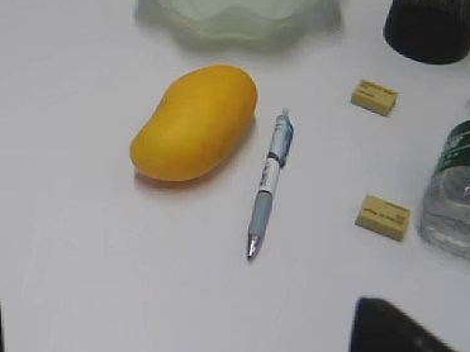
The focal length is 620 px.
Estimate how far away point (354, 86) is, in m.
0.536
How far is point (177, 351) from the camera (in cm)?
37.5
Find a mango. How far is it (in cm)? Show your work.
Position in the image: (203, 115)
Edge pixels: (161, 101), (233, 149)
Size in pixels = √((233 − 161)² + (149 − 101)²) = 87 px
True size ≈ 6.4 cm
Distance from the camera = focal length × true size ÷ size in pixels = 620 × 6.4 ÷ 87 = 45.6 cm
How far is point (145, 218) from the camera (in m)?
0.439
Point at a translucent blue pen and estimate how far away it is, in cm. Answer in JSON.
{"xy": [281, 137], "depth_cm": 48.3}
